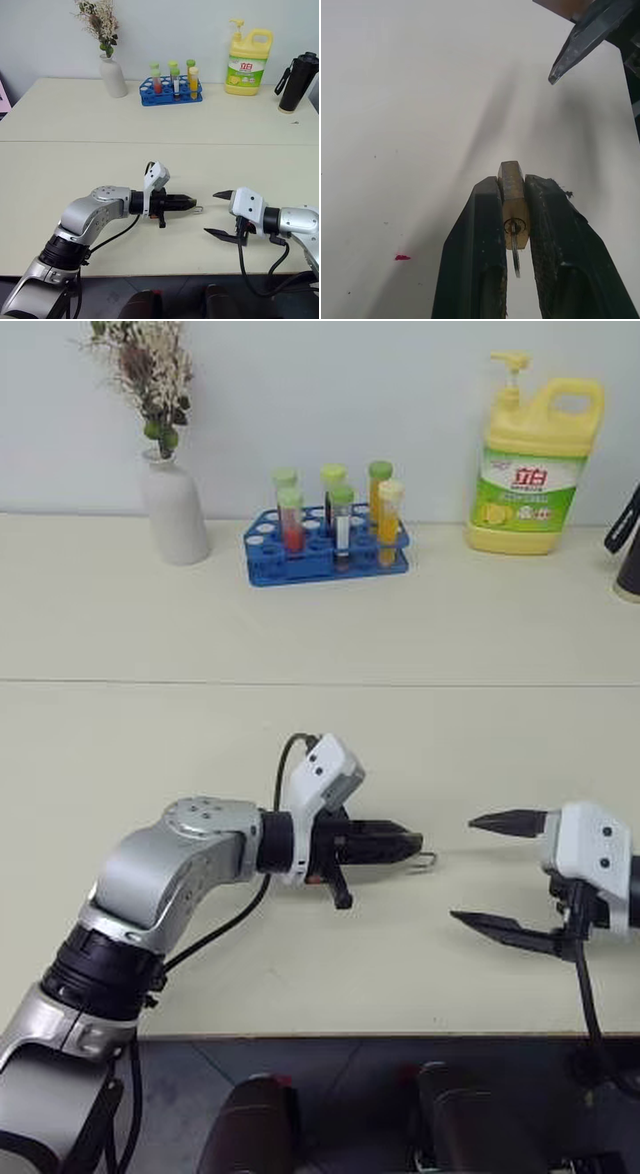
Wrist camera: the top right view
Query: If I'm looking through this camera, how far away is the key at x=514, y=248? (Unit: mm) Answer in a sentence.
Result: Seen from the camera, the key at x=514, y=248 lies at a depth of 86 millimeters.
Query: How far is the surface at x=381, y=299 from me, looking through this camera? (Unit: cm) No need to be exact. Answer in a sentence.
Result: Along the camera's viewing axis, the surface at x=381, y=299 is 11 centimeters out.
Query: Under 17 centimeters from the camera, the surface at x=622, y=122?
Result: no
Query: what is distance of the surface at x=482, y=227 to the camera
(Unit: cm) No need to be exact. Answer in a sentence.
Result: Relative to the camera, the surface at x=482, y=227 sits at a depth of 7 centimeters.
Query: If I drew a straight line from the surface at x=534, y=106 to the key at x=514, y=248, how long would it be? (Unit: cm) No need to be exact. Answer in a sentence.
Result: The distance from the surface at x=534, y=106 to the key at x=514, y=248 is 17 centimeters.
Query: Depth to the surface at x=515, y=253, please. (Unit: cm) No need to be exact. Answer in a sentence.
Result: The z-distance from the camera to the surface at x=515, y=253 is 9 centimeters.
